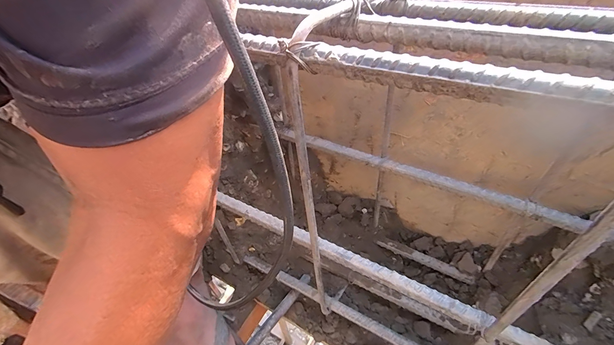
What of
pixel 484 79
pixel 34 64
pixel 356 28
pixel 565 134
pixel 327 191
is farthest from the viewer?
pixel 327 191

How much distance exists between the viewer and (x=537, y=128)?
26.2cm

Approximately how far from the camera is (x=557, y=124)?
0.816 feet

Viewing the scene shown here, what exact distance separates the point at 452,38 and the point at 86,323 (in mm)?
227

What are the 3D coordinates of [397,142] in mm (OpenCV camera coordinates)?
(118, -40, 357)

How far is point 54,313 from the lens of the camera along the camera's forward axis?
0.413 ft

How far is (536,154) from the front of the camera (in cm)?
28.3

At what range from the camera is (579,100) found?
10.0 centimetres

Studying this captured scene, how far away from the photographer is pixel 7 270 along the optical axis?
0.638 ft

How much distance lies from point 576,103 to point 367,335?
1.147 feet

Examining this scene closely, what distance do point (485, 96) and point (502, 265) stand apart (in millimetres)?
338

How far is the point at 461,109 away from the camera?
29.2 cm

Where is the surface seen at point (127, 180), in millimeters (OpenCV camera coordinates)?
(-75, 3, 114)

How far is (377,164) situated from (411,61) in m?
0.21

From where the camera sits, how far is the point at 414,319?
36.1 centimetres

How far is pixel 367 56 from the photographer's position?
133mm

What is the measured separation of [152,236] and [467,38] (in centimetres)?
18.7

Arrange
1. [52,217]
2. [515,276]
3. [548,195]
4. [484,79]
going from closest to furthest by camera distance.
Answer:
[484,79] < [52,217] < [548,195] < [515,276]

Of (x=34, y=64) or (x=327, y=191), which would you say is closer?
(x=34, y=64)

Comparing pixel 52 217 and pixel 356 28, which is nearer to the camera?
pixel 356 28

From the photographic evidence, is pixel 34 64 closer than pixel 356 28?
Yes

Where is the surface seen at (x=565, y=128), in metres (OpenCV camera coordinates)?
(0.234, -0.040, 0.248)

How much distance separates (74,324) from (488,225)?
0.42 m
